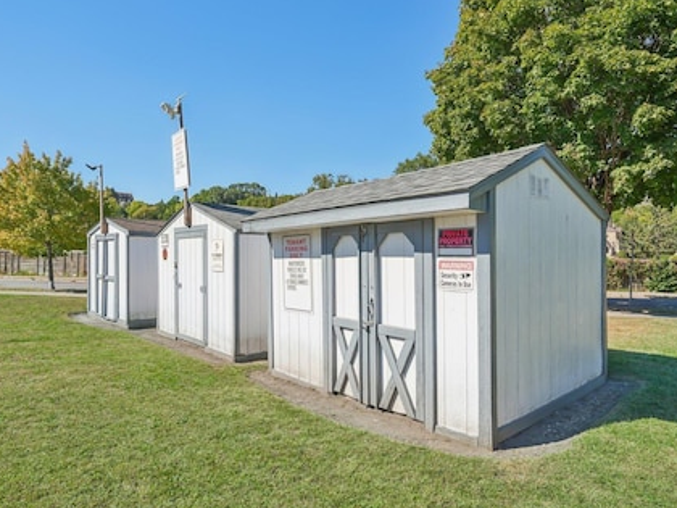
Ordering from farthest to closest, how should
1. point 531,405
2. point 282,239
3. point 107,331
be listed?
point 107,331, point 282,239, point 531,405

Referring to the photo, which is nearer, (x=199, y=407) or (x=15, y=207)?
(x=199, y=407)

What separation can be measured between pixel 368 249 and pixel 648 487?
10.2 ft

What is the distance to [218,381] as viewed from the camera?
622 cm

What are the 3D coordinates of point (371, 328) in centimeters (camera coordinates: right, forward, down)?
(35, 504, 80)

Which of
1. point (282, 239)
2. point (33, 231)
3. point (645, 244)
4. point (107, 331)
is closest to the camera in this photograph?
point (282, 239)

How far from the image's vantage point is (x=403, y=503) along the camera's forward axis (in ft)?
10.1

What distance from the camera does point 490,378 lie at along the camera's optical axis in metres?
4.02

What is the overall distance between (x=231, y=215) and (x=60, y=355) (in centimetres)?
354

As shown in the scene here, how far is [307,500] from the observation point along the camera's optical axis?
122 inches

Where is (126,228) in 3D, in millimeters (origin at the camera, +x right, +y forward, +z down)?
(-4960, 10967, -599)

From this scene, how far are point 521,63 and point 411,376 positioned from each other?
11.0 m

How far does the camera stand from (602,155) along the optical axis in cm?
1223

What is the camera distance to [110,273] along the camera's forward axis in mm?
11697

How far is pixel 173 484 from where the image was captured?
10.8 feet

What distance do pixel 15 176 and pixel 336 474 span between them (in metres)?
20.6

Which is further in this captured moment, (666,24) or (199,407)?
(666,24)

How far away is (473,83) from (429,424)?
1198cm

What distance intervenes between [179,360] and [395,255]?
4414mm

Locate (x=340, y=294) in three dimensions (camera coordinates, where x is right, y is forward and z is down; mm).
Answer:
(24, 5440, 469)

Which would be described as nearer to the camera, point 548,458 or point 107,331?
point 548,458

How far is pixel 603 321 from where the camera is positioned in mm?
6066

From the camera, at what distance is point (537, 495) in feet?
10.5
